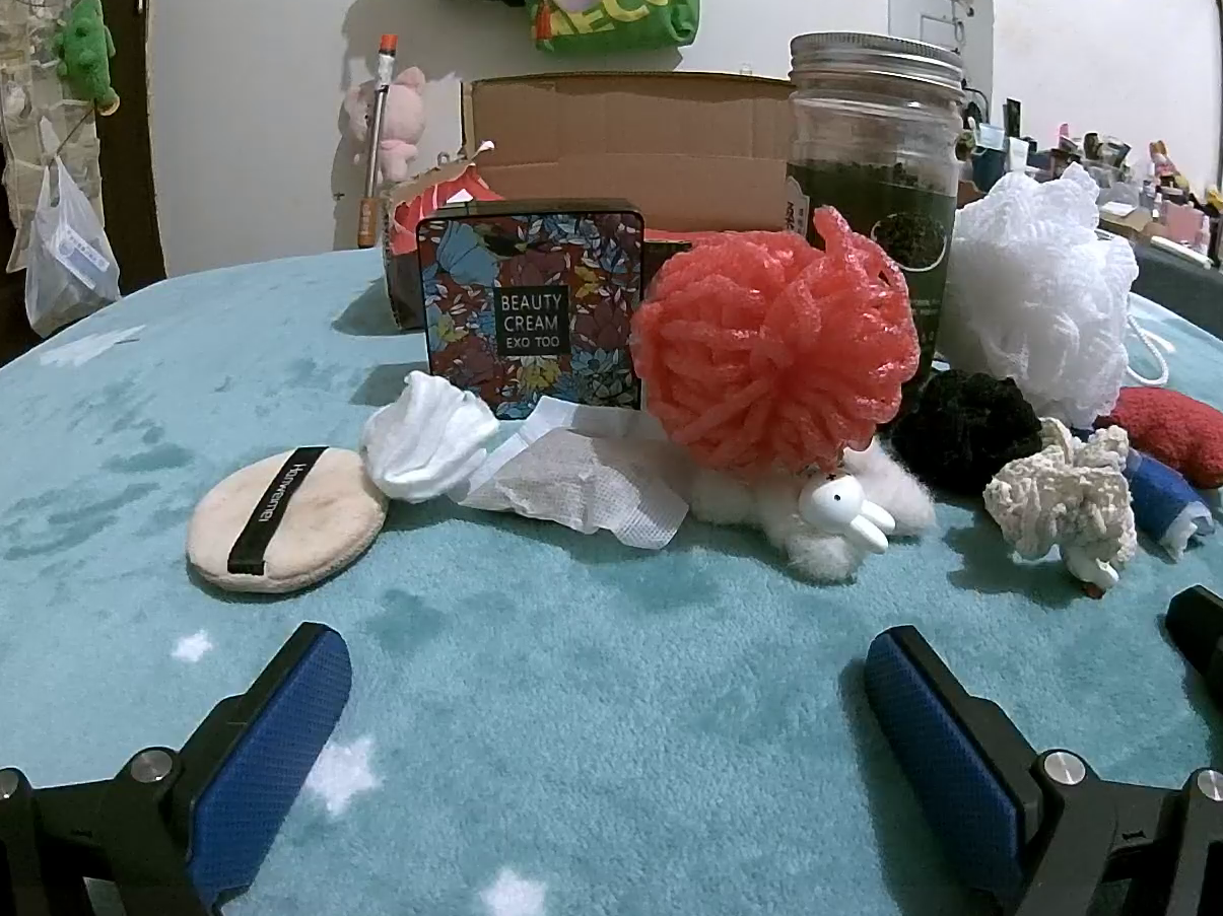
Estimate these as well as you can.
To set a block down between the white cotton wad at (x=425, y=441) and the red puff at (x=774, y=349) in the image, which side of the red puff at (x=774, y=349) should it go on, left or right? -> left
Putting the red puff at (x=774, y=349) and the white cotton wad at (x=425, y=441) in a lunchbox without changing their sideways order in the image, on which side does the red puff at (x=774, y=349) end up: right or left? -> right
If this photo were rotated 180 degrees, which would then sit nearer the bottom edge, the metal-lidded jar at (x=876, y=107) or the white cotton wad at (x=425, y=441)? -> the metal-lidded jar
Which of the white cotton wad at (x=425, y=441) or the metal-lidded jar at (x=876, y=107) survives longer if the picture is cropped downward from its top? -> the white cotton wad
